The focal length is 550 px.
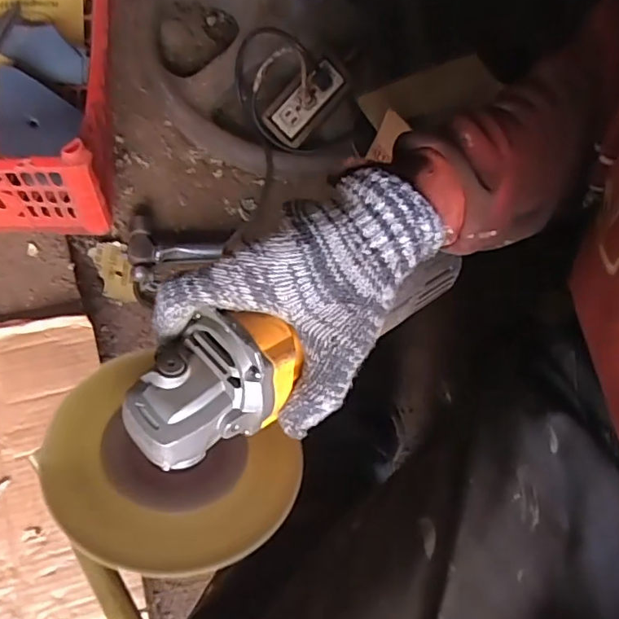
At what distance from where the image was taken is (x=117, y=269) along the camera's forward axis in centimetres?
69.4

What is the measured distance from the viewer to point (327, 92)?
76.3 centimetres

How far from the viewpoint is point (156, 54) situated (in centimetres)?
77.2

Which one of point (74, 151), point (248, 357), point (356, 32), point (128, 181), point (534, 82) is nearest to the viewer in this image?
point (248, 357)

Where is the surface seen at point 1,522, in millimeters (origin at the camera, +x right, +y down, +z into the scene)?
(-319, 220, 540)

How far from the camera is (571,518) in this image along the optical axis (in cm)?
34.6

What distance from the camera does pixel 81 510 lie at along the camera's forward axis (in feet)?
0.951

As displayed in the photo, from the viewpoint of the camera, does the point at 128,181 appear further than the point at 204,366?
Yes

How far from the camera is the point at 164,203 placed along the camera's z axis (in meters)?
0.754

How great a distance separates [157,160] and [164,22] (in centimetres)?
24.2

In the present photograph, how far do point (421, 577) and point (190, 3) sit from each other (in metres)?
0.849

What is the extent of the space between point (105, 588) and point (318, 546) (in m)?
0.133

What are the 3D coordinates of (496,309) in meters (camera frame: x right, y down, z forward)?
(0.243, 0.003, 0.740)

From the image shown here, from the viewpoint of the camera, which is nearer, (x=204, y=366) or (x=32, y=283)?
(x=204, y=366)

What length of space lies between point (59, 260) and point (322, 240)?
0.470 m

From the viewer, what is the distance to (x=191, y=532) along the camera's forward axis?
291 millimetres

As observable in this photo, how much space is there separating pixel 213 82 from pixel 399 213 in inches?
23.06

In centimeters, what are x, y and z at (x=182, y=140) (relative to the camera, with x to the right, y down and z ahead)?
(-18.3, -23.7, 77.8)

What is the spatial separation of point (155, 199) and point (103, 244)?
10.5 cm

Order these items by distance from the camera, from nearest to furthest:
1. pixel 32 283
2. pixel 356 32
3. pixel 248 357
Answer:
pixel 248 357 → pixel 32 283 → pixel 356 32

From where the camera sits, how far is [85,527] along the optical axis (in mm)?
283

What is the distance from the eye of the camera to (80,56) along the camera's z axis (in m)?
0.696

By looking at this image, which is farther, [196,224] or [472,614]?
[196,224]
